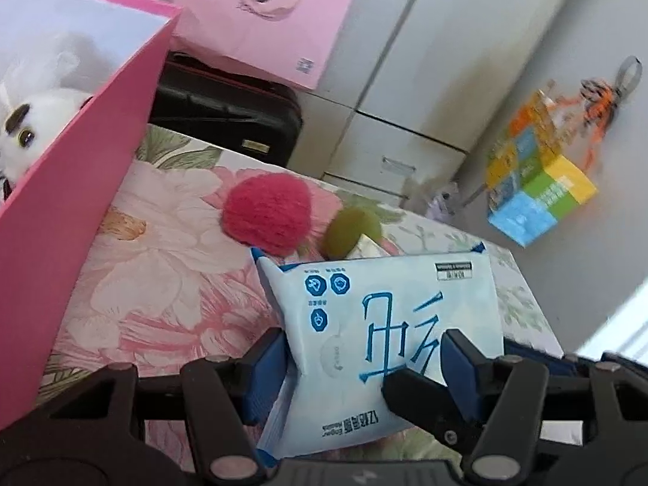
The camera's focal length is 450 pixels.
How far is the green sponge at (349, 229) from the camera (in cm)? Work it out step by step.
Actual size ~ 4.5 cm
Edge pixels: (321, 243), (378, 217)
Size in pixels = sqrt((378 - 321)**2 + (243 - 217)**2) = 63 px
Distance from the camera = focal length * actual size / size in pixels = 450 * 4.5 / 63 = 32.1 cm
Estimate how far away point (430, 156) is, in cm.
116.0
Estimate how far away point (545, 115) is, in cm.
78.8
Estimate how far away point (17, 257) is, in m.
0.101
